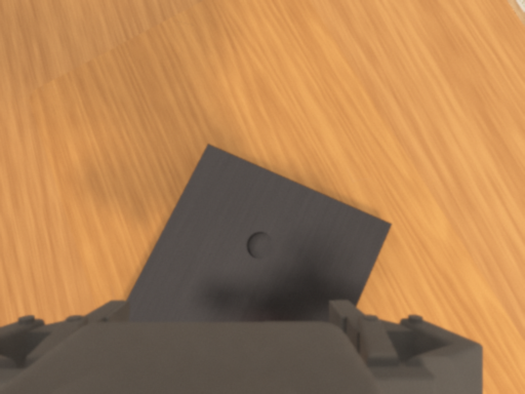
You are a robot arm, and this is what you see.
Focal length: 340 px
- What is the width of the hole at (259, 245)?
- 1.6cm.
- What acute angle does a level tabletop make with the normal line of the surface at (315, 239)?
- 90°.
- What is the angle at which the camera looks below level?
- 76°.
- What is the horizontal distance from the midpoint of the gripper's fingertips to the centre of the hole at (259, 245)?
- 3.4cm.
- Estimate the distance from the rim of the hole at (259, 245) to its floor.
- 0.9cm.
